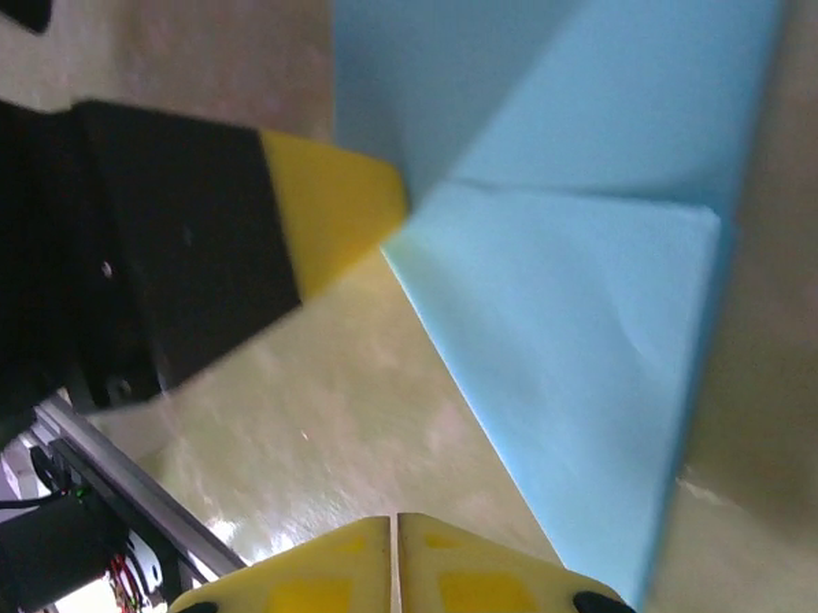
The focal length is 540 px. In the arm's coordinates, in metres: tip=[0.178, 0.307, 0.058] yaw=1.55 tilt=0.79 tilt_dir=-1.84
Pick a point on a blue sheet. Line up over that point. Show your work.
Blue sheet: pixel (566, 137)
Where the gripper would land: (532, 444)
Gap right in the image ≈ 0.006 m
Gap up in the image ≈ 0.068 m
Image right, in the arm's axes = (cos(yaw), sin(yaw)) = (cos(1.55), sin(1.55)) = (0.021, 1.000)
Image up, in the arm's axes = (-sin(yaw), cos(yaw)) = (-1.000, 0.021)
Move = gap right × image right + gap up × image up = 0.006 × (0.021, 1.000) + 0.068 × (-1.000, 0.021) = (-0.068, 0.007) m
Goal = tip + move = (0.178, 0.307) + (-0.068, 0.007) = (0.110, 0.314) m
Length of the move = √((-0.068)² + 0.007²) = 0.068 m
Lined up already (within 0.02 m)? 0.068 ≥ 0.02, so no
